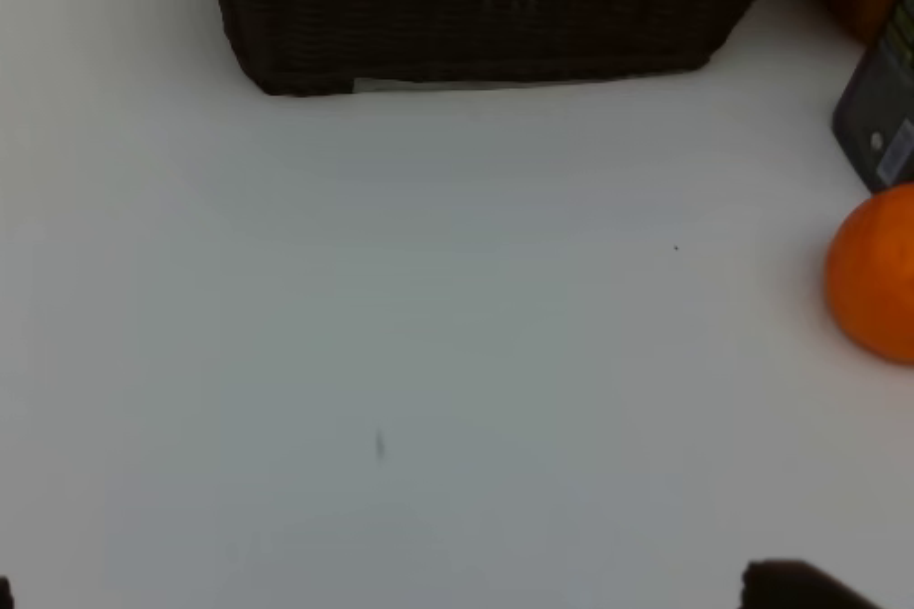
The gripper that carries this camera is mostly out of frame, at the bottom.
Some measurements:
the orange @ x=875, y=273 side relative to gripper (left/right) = right
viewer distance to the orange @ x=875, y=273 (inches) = 17.5
